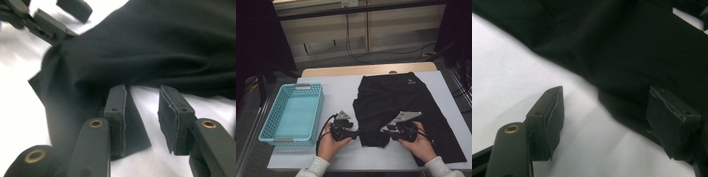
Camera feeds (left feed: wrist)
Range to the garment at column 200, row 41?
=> 0.131 m.
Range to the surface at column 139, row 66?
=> 0.130 m.
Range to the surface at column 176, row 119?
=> 0.071 m.
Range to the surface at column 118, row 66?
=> 0.131 m.
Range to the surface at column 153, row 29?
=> 0.158 m.
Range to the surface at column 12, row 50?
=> 0.204 m.
